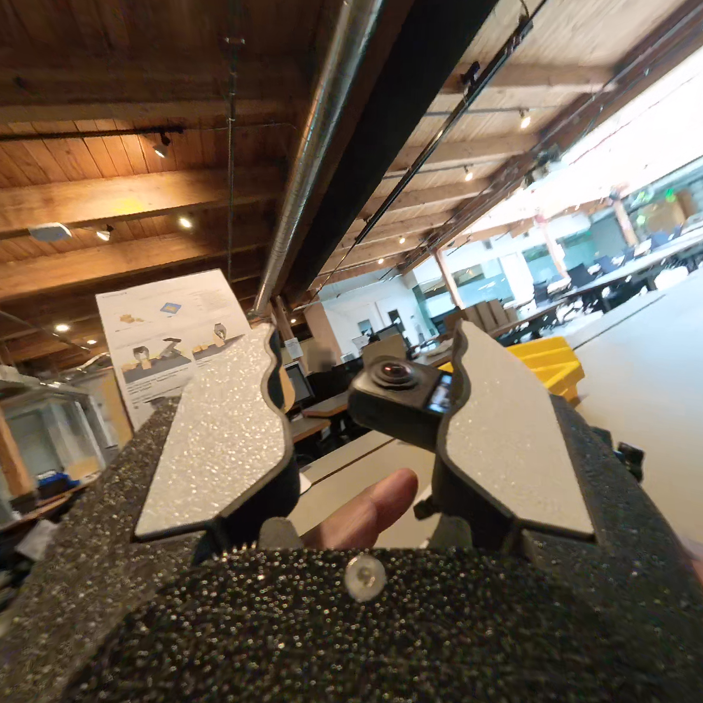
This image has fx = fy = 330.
how far away is point x=693, y=442 from point x=551, y=515
I need it in cm.

Somewhere around 38.2 centimetres.

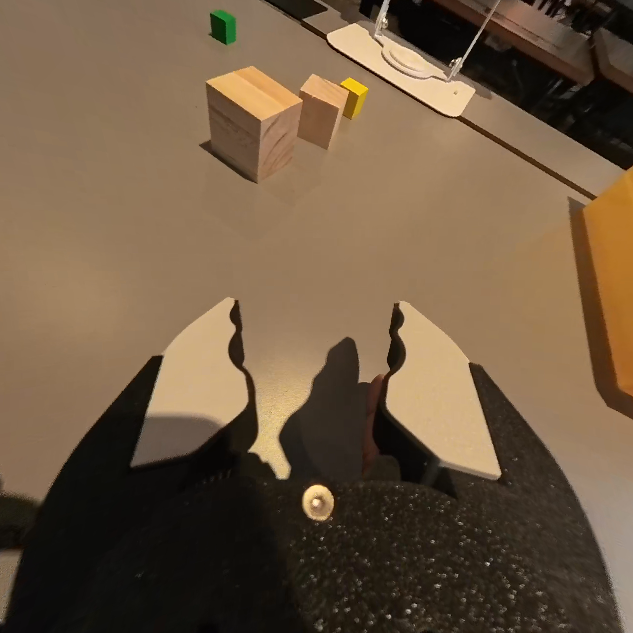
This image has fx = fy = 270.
how far away is the big plain wooden cube at pixel x=252, y=125 from the smaller plain wooden cube at pixel x=322, y=111
I need it in cm.

Somewhere around 9.2 centimetres.

